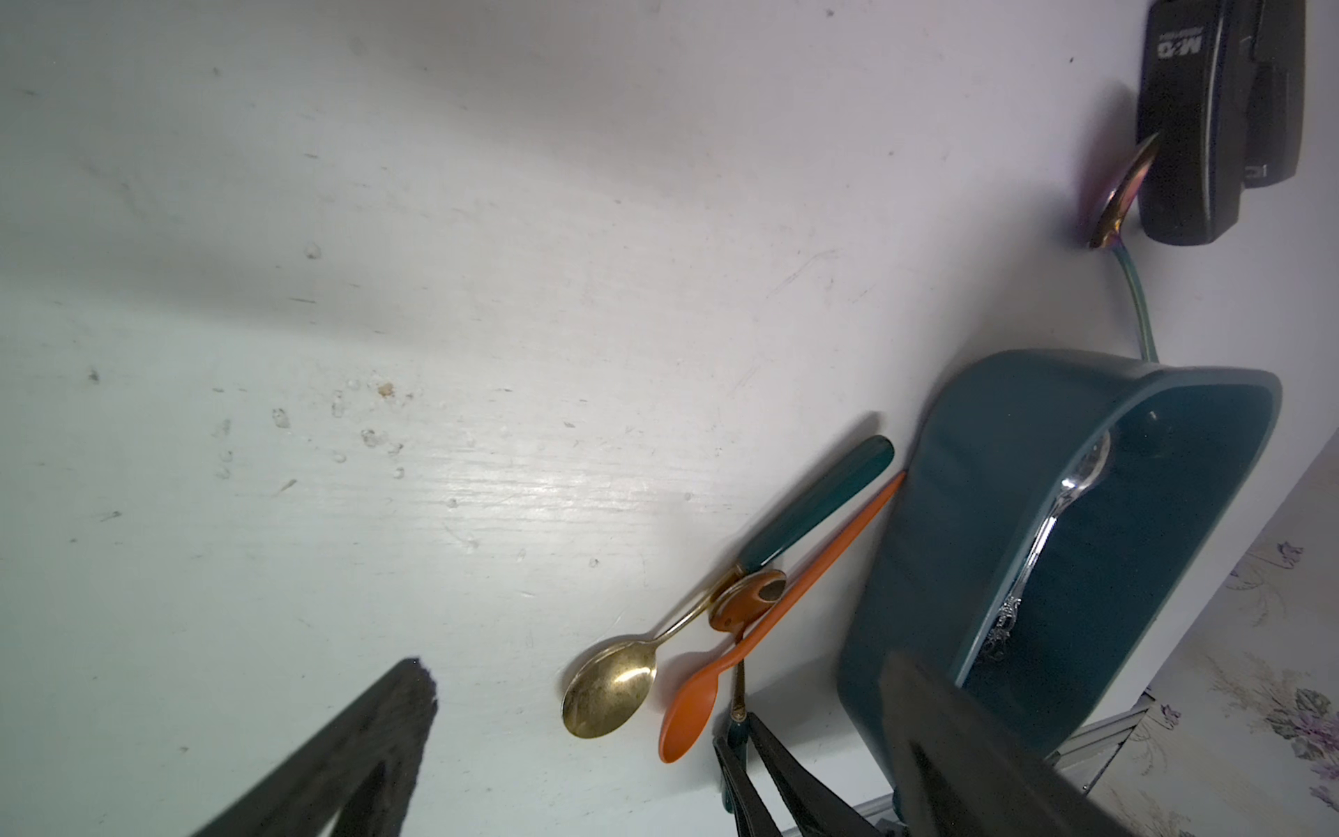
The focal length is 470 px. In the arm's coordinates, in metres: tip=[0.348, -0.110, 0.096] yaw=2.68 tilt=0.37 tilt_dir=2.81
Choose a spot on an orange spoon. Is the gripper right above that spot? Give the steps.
Orange spoon: at (694, 702)
Going straight down, the gripper lands at: (578, 465)
Offset right in the picture ≈ 0.049 m
Offset up in the picture ≈ -0.142 m
Picture right, in the arm's axes = (cos(yaw), sin(yaw)) = (cos(2.68), sin(2.68)) = (-0.895, 0.445)
Picture up, in the arm's axes = (-sin(yaw), cos(yaw)) = (-0.445, -0.895)
Move = offset right × picture right + offset up × picture up = 0.049 × (-0.895, 0.445) + (-0.142) × (-0.445, -0.895) = (0.019, 0.149) m
Target = tip + move = (0.348, -0.110) + (0.019, 0.149) = (0.367, 0.039) m
Distance to move = √(0.019² + 0.149²) = 0.150 m
Lined up (within 0.02 m)? 0.150 ≥ 0.02, so no
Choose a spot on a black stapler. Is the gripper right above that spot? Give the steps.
Black stapler: at (1197, 68)
Going straight down, the gripper lands at: (578, 465)
Offset right in the picture ≈ 0.238 m
Offset up in the picture ≈ 0.123 m
Picture right, in the arm's axes = (cos(yaw), sin(yaw)) = (cos(2.68), sin(2.68)) = (-0.895, 0.445)
Picture up, in the arm's axes = (-sin(yaw), cos(yaw)) = (-0.445, -0.895)
Move = offset right × picture right + offset up × picture up = 0.238 × (-0.895, 0.445) + 0.123 × (-0.445, -0.895) = (-0.268, -0.004) m
Target = tip + move = (0.348, -0.110) + (-0.268, -0.004) = (0.080, -0.114) m
Distance to move = √((-0.268)² + (-0.004)²) = 0.268 m
Lined up (within 0.02 m)? 0.268 ≥ 0.02, so no
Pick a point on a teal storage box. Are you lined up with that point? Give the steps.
Teal storage box: at (1029, 405)
Going straight down, the gripper lands at: (578, 465)
Offset right in the picture ≈ 0.176 m
Offset up in the picture ≈ 0.009 m
Picture right, in the arm's axes = (cos(yaw), sin(yaw)) = (cos(2.68), sin(2.68)) = (-0.895, 0.445)
Picture up, in the arm's axes = (-sin(yaw), cos(yaw)) = (-0.445, -0.895)
Move = offset right × picture right + offset up × picture up = 0.176 × (-0.895, 0.445) + 0.009 × (-0.445, -0.895) = (-0.162, 0.070) m
Target = tip + move = (0.348, -0.110) + (-0.162, 0.070) = (0.186, -0.040) m
Distance to move = √((-0.162)² + 0.070²) = 0.176 m
Lined up (within 0.02 m)? 0.176 ≥ 0.02, so no
